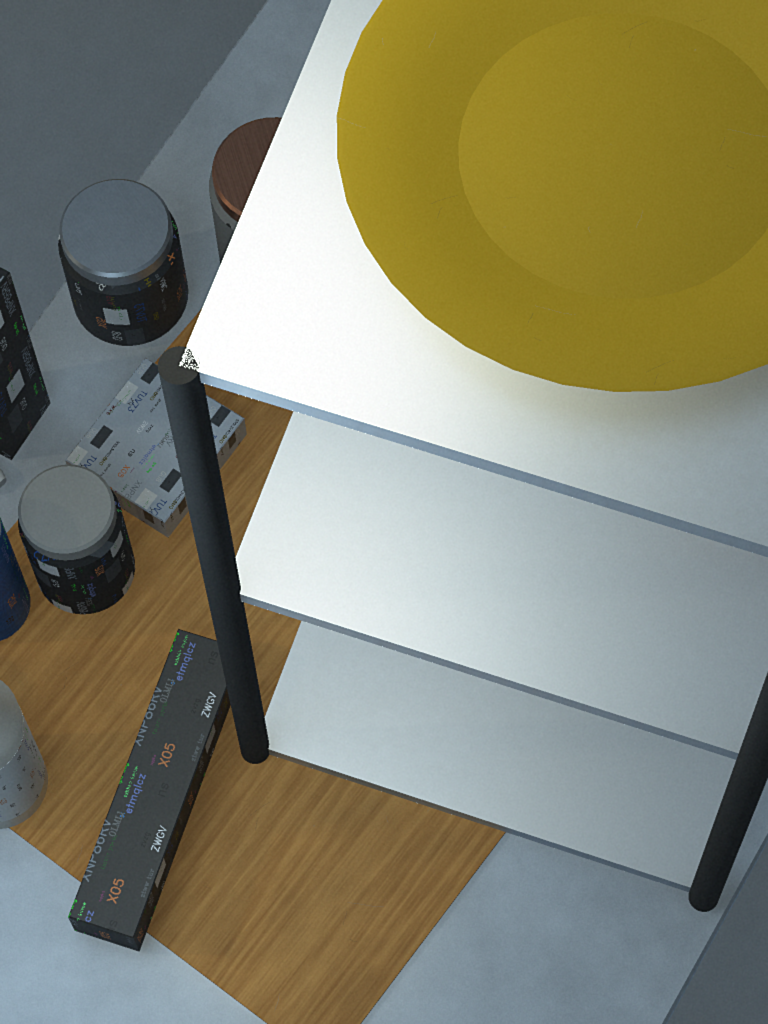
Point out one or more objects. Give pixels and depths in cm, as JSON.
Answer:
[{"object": "box", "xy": [148, 449], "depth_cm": 169.4}]

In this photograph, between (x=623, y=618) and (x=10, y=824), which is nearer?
(x=623, y=618)

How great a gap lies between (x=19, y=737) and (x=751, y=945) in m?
1.016

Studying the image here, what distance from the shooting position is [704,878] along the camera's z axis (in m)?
1.535

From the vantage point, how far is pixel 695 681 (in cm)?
136.1

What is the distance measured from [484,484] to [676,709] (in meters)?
0.161

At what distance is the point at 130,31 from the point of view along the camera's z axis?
8.974 ft

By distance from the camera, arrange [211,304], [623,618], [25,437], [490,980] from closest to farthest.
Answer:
[211,304]
[623,618]
[490,980]
[25,437]

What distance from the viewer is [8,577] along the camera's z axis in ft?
5.264

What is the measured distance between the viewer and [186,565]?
169.2 centimetres

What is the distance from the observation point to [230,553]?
4.356ft

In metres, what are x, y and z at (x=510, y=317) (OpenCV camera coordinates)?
(0.055, -0.084, 1.130)

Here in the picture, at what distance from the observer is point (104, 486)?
1599 mm

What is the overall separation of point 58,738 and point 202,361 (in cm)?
56.3

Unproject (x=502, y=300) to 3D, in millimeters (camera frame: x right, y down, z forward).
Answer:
(51, -92, 1136)

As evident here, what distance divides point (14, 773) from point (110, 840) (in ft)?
0.251

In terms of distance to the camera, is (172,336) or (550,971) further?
(172,336)

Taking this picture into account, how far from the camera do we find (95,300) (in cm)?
169.6
